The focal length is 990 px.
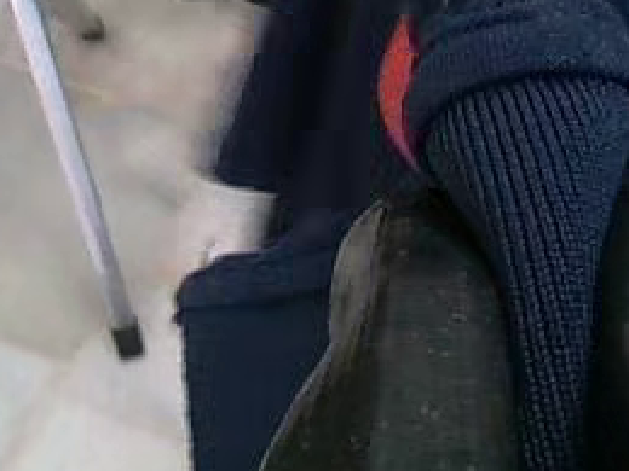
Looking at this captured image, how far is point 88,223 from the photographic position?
903 mm

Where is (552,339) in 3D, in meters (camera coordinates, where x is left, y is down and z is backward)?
(-0.016, 0.007, -0.065)

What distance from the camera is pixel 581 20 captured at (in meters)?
0.074

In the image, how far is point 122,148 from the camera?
1.112 m

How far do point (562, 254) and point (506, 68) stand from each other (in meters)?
0.016

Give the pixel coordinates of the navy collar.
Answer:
(521, 134)

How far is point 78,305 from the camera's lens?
3.256ft

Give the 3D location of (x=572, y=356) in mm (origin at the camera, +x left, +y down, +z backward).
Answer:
(-17, 8, -65)

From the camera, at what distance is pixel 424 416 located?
5.9 centimetres

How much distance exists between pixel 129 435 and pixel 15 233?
0.267m

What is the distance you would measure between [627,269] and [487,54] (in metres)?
0.020

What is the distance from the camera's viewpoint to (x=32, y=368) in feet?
3.138

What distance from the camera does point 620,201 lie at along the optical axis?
72 mm

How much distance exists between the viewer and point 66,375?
3.117ft
